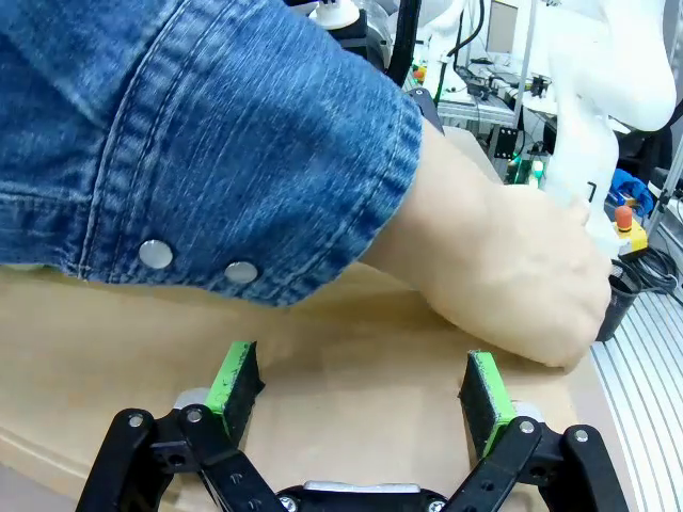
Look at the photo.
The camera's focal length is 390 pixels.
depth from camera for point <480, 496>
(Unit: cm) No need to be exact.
7 centimeters
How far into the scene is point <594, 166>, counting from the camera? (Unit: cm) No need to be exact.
49 centimeters
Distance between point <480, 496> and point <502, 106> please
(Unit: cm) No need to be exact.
171 centimeters
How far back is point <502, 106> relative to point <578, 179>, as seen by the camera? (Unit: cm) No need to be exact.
96 centimeters
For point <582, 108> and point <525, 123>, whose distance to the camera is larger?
point <525, 123>
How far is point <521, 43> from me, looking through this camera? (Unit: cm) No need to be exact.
140 centimeters
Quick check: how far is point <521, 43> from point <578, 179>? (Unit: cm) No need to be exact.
131 centimeters
